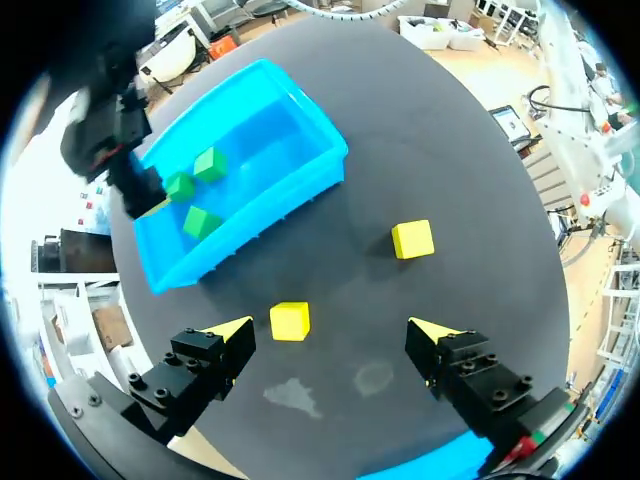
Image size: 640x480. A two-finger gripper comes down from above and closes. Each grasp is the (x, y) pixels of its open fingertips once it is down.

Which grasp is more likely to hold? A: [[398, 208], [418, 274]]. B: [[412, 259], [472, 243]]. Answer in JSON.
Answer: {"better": "A", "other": "finger_hits_object"}

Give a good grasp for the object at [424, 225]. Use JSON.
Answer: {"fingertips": [[383, 246], [432, 236]]}

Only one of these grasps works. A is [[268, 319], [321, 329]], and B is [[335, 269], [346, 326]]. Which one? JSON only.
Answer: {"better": "A", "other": "misses"}

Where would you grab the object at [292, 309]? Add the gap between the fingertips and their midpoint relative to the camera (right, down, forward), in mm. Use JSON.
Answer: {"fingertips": [[269, 318], [319, 317]], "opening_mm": 52, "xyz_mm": [-36, 74, 202]}

